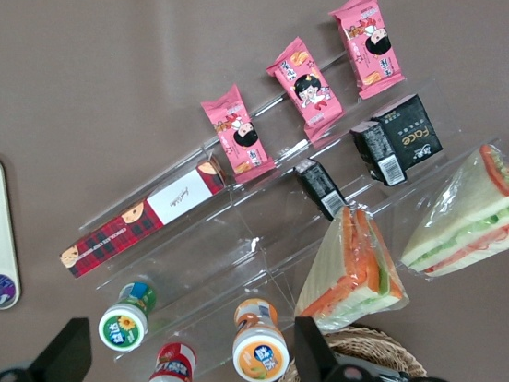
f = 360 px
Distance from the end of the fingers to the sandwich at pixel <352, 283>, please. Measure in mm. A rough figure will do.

207 mm

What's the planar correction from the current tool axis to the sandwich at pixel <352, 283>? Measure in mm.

right by 129 mm, down by 42 mm

